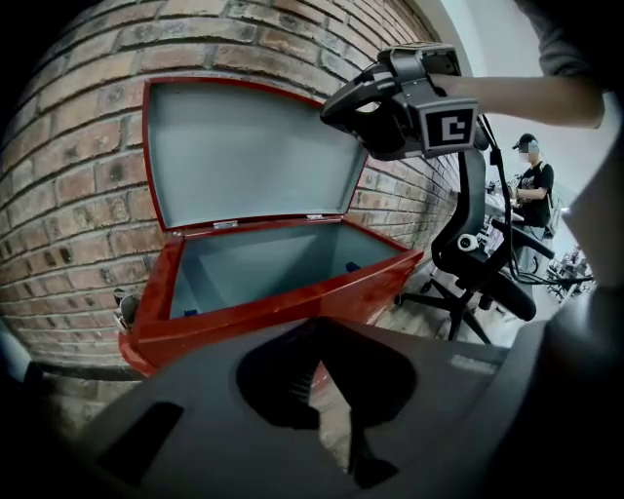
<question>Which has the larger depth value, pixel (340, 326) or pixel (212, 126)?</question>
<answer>That's pixel (212, 126).</answer>
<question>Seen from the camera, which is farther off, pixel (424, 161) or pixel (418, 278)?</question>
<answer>The farther one is pixel (418, 278).</answer>
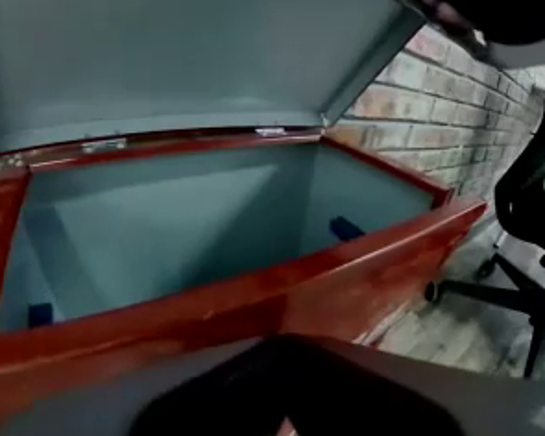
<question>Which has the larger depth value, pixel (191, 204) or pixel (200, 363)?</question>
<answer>That's pixel (191, 204).</answer>
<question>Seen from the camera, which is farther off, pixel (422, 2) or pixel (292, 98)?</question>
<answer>The farther one is pixel (292, 98).</answer>
